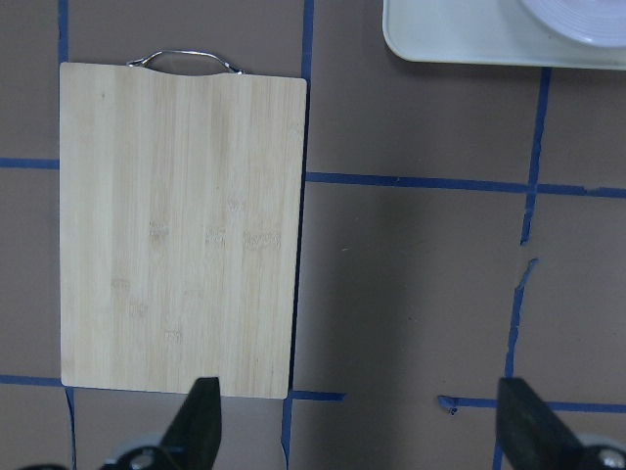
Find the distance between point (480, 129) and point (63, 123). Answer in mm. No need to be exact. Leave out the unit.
419
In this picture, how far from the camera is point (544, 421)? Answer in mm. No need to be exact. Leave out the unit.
120
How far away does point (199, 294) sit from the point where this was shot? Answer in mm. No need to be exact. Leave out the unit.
473
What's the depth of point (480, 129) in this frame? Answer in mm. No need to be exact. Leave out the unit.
458
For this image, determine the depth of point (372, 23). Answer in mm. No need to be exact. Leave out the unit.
444
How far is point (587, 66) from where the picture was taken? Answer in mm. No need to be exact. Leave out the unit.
444
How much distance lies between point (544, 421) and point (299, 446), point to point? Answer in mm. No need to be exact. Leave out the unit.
437
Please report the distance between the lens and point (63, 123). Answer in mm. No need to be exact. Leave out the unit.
452
